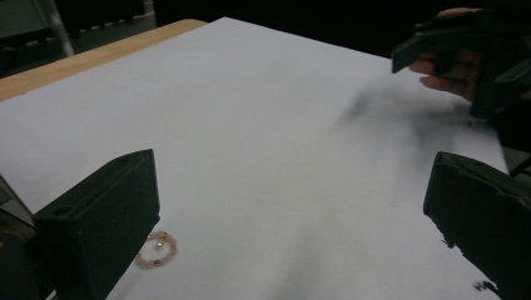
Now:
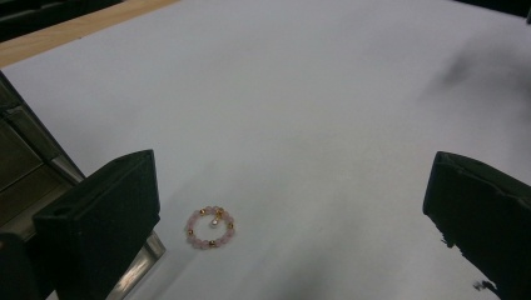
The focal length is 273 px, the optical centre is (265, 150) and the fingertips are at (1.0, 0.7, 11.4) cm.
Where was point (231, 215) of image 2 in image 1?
[173, 237]
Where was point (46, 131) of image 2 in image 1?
[1, 177]
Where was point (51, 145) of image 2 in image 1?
[5, 190]
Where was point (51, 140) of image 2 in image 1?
[5, 185]
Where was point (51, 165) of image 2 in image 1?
[4, 209]
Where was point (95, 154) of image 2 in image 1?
[44, 197]
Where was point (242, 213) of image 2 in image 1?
[185, 234]
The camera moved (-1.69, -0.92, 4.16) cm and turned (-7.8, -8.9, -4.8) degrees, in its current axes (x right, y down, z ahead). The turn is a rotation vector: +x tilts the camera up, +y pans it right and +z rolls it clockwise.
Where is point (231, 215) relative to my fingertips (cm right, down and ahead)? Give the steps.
In image 1: (173, 237)
Lens distortion: small
Corrected for the turn = (173, 237) rotated by (7.8, 8.9, 4.8) degrees = (215, 189)
Parallax in y = 189 - 215 = -26 px
Pixels from centre = 189 - 150 = 39 px
Depth = (focal length · move down - pixels from centre · move ahead) / parallax = (273 · (-0.92) - 39 · 4.16) / (-26) = (-251.16 - 162.24) / (-26) = -413.4 / (-26) = 15.9 cm
Right of the camera = (x - centre x) · depth / focal length = (231 - 265) · 15.9 / 273 = -2.0 cm
Down from the camera = (y - centre y) · depth / focal length = (215 - 150) · 15.9 / 273 = 3.8 cm
From the fingertips = (right, down, depth) - fingertips = (-2.0, 3.8, 15.9) - (1.0, 0.7, 11.4) = (-3.0, 3.1, 4.5) cm
Would closing now pinch that exact spot? no
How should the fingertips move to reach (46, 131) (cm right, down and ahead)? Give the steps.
In image 1: (1, 177)
Lens distortion: small
Corrected for the turn = (1, 177) rotated by (7.8, 8.9, 4.8) degrees = (73, 121)
Parallax in x = 73 - 46 = 27 px
Pixels from centre = 73 - 265 = -192 px
Depth = (focal length · move right - pixels from centre · move ahead) / parallax = (273 · (-1.69) - (-192) · 4.16) / 27 = (-461.37 - (-798.72)) / 27 = 337.35 / 27 = 12.5 cm
Right of the camera = (x - centre x) · depth / focal length = (46 - 265) · 12.5 / 273 = -10.0 cm
Down from the camera = (y - centre y) · depth / focal length = (131 - 150) · 12.5 / 273 = -0.9 cm
From the fingertips = (right, down, depth) - fingertips = (-10.0, -0.9, 12.5) - (1.0, 0.7, 11.4) = (-11.0, -1.6, 1.1) cm
Would closing now pinch that exact spot? no
